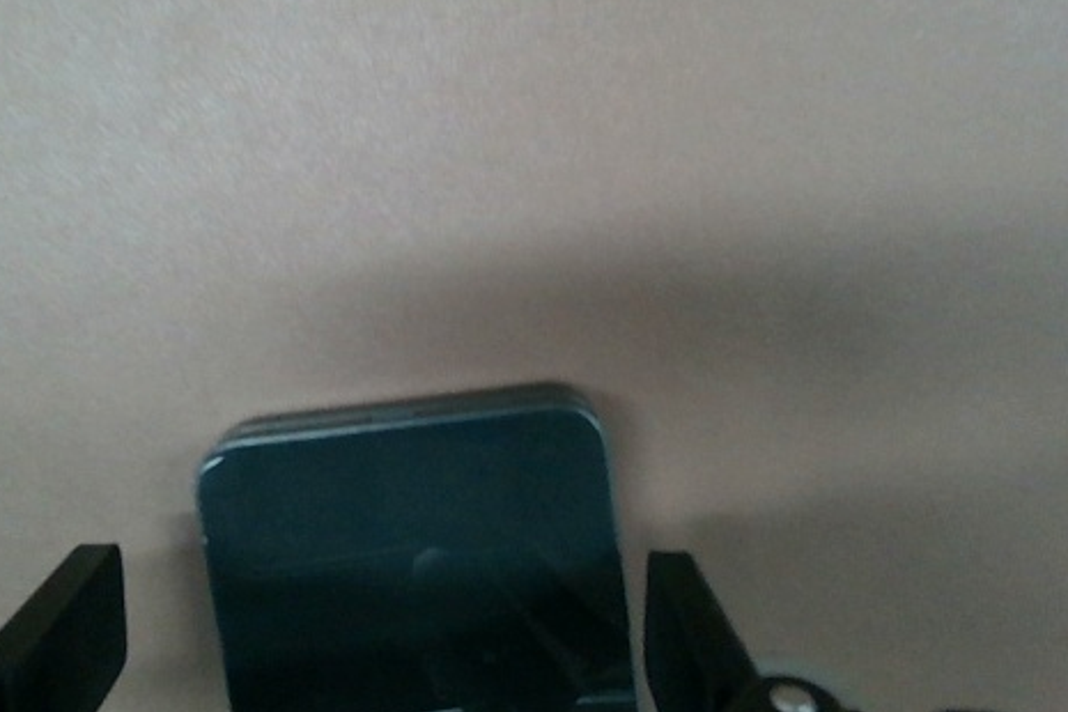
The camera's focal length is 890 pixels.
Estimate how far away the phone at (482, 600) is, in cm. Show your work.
Physical span ≈ 7.2 cm
Endpoints: (220, 632), (624, 584)
Apparent span = sqrt((624 - 220)^2 + (632 - 584)^2) = 407 px
Depth = focal length * physical span / apparent span = 890 * 7.2 / 407 = 15.7 cm
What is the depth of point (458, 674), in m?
0.16
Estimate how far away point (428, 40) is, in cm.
16.4
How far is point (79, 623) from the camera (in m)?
0.13
